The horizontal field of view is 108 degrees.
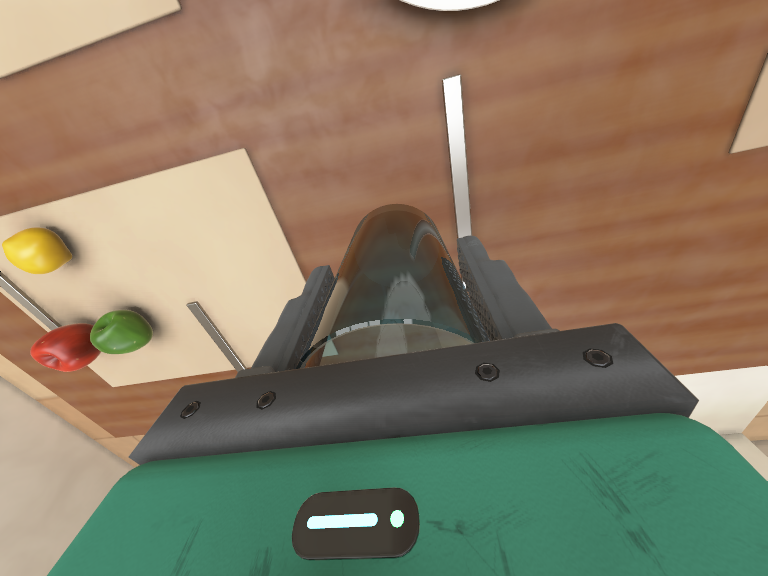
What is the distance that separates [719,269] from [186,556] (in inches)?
22.31

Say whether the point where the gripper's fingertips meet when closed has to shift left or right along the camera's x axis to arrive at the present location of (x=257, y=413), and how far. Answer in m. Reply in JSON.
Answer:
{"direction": "left", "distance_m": 0.034}

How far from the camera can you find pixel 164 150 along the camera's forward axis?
304mm

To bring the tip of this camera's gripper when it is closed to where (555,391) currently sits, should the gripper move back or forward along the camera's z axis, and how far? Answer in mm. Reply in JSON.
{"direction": "back", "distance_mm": 102}

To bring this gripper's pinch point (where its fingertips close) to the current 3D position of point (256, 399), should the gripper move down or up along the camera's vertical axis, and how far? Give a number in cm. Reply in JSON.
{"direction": "down", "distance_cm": 3.8}

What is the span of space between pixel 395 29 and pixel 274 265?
284 millimetres

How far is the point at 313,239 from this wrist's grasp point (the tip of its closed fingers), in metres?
0.231

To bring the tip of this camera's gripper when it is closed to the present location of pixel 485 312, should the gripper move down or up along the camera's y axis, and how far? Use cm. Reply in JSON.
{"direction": "down", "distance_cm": 2.0}

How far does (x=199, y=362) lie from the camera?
486mm

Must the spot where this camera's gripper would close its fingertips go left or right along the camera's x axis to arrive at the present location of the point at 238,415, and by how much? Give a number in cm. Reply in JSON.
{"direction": "left", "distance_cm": 3.9}

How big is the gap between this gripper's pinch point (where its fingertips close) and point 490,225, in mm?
232

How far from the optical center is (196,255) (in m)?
0.370

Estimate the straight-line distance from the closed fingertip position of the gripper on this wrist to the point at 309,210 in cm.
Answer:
22.2

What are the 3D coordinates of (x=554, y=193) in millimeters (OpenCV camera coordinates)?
(194, -107, 315)

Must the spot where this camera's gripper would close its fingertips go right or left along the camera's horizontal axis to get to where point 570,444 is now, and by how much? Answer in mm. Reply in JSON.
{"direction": "right", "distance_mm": 23}

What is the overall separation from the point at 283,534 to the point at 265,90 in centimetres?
34.0

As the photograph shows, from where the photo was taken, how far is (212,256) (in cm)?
37.0

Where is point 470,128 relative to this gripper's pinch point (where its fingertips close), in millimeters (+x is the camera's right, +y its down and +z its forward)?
(82, -151, 131)

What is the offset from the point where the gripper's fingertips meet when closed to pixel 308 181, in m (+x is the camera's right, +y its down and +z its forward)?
(-0.092, -0.110, 0.164)

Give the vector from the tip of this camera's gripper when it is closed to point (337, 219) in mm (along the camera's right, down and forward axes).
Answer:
(-63, -73, 188)
